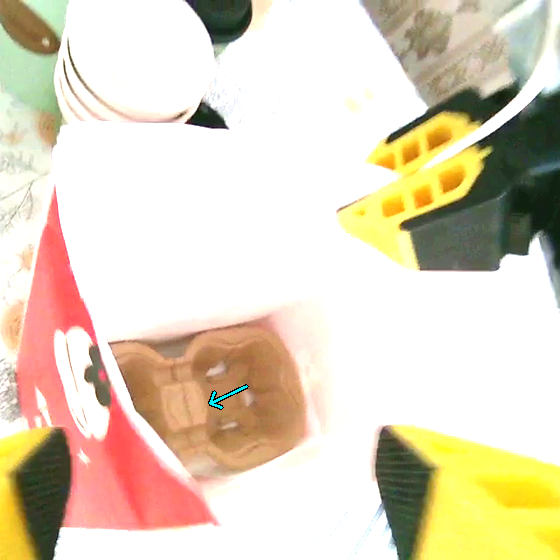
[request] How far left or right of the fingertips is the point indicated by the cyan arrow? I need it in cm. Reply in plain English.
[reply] 0.5cm left, more or less.
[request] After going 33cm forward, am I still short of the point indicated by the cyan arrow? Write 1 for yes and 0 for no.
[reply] 0
